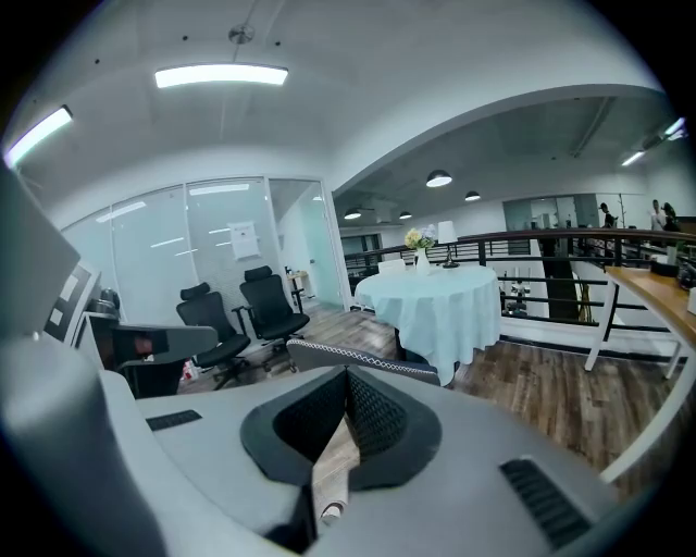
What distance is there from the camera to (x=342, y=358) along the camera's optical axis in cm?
31.7

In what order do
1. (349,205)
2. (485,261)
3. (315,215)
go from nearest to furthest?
(485,261), (315,215), (349,205)

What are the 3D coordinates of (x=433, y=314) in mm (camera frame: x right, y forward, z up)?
(403, 721, -146)

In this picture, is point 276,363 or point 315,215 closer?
point 276,363

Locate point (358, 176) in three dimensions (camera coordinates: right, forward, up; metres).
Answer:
(0.151, 2.195, 1.603)

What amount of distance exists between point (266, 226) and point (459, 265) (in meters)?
2.284

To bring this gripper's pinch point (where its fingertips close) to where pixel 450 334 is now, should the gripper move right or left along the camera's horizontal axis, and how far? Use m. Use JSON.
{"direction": "right", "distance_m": 0.509}

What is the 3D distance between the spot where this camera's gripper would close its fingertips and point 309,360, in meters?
0.330

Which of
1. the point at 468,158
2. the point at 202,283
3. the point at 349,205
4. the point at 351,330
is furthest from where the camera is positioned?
the point at 349,205

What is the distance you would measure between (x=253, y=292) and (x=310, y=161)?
2271 millimetres

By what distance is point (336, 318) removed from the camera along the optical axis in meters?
2.727

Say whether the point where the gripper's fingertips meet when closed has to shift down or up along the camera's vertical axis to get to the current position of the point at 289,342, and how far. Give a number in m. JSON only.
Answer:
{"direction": "down", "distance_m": 0.100}

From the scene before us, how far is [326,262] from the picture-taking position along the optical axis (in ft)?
9.687

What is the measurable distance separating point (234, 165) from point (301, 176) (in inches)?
39.97

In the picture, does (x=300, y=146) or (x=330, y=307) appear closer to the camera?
(x=300, y=146)

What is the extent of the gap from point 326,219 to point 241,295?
173.5 cm

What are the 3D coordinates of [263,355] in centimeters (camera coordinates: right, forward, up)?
(-106.0, 184.0, -89.3)

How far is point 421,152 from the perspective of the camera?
10.788ft

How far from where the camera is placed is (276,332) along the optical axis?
1.467 metres

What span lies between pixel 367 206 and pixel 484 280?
17.573 feet

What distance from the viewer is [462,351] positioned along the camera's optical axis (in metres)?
0.713

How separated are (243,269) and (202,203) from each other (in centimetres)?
100.1

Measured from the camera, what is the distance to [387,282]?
3.750 ft

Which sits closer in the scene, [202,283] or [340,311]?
[202,283]

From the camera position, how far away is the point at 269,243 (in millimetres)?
2064

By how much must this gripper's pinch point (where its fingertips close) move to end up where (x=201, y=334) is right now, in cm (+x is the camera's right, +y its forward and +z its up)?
(-15.2, 3.3, -0.2)

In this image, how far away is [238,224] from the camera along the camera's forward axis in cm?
181.3
